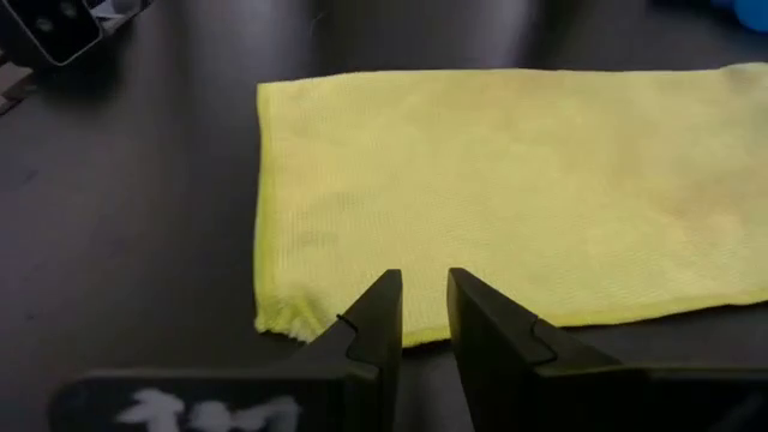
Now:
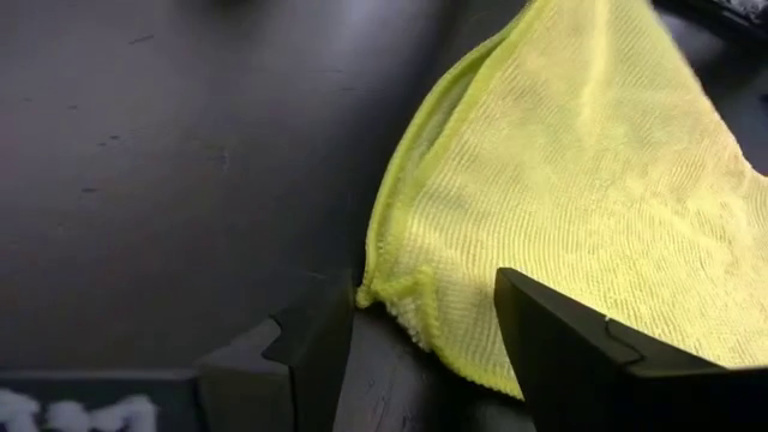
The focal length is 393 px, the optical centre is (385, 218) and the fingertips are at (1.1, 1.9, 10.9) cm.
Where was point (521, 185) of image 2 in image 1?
[368, 201]
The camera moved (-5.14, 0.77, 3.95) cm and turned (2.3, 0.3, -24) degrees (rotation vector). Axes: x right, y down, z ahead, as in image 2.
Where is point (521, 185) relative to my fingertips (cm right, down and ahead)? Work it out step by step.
In image 1: (368, 201)
Lens distortion: small
Corrected for the turn = (368, 201) rotated by (-2.3, -0.3, 24) degrees = (371, 210)
Parallax in x = 371 - 521 = -150 px
Pixels from centre = 371 - 385 = -14 px
Depth = (focal length × move right - pixels from centre × move ahead) / parallax = (393 × (-5.14) - (-14) × 3.95) / (-150) = (-2020.02 - (-55.3)) / (-150) = -1964.72 / (-150) = 13.1 cm
Right of the camera = (x - centre x) × depth / focal length = (521 - 385) × 13.1 / 393 = 4.5 cm
Down from the camera = (y - centre y) × depth / focal length = (185 - 218) × 13.1 / 393 = -1.1 cm
Offset = (right, down, depth) - fingertips = (4.5, -1.1, 13.1) - (1.1, 1.9, 10.9) = (3.4, -3.0, 2.2) cm
Between the fingers? no
